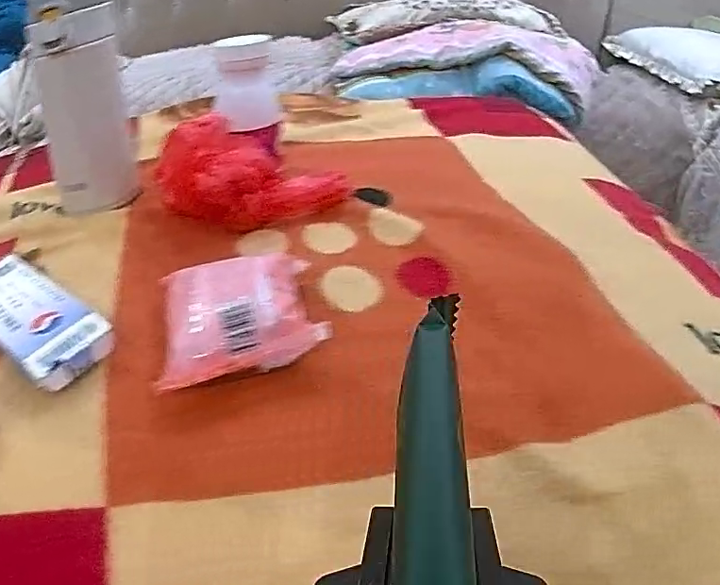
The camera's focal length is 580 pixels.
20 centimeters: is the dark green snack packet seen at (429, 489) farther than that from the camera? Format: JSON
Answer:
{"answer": false}
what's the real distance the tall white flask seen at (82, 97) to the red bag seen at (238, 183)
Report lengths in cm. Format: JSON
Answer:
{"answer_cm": 14.0}
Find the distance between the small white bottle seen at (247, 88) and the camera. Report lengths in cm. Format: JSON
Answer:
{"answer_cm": 38.9}
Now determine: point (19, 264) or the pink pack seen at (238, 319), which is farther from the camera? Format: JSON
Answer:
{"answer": "point (19, 264)"}
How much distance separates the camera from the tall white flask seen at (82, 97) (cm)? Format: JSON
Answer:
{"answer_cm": 35.4}
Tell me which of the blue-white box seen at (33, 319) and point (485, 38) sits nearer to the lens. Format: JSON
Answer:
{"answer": "blue-white box seen at (33, 319)"}
